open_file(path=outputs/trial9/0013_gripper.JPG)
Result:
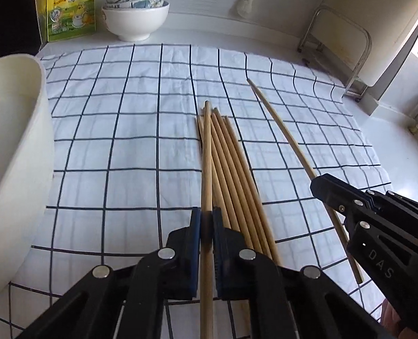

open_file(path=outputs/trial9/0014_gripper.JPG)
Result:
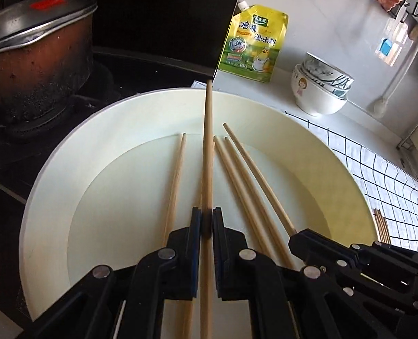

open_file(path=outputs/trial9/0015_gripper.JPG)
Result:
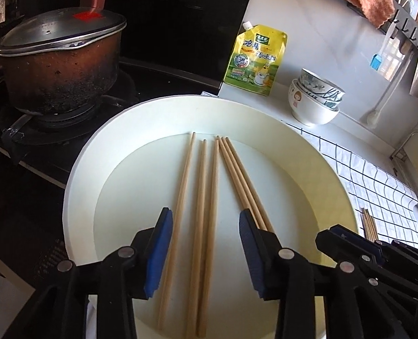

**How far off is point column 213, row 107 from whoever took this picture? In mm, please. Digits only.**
266

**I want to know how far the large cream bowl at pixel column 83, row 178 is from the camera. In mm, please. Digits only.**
153

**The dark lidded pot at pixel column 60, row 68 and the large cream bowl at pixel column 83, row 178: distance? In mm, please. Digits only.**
123

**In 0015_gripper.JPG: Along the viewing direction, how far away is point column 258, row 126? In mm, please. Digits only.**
281

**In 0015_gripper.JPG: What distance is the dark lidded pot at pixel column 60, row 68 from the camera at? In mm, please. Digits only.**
159

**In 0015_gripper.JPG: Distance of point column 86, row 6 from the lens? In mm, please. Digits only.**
193

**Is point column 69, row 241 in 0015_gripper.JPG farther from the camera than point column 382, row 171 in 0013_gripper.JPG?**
Nope

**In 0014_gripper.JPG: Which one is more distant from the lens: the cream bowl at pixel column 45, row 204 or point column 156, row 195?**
point column 156, row 195

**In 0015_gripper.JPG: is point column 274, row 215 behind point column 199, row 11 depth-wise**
Nope

